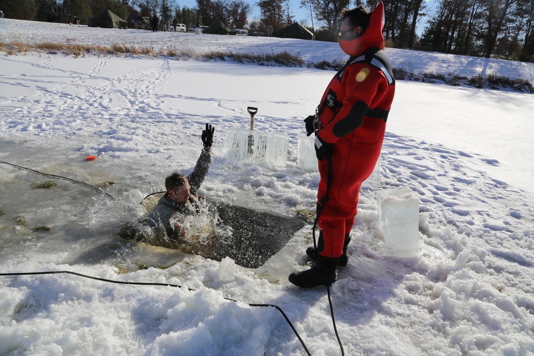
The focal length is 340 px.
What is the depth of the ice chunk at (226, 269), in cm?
236.7
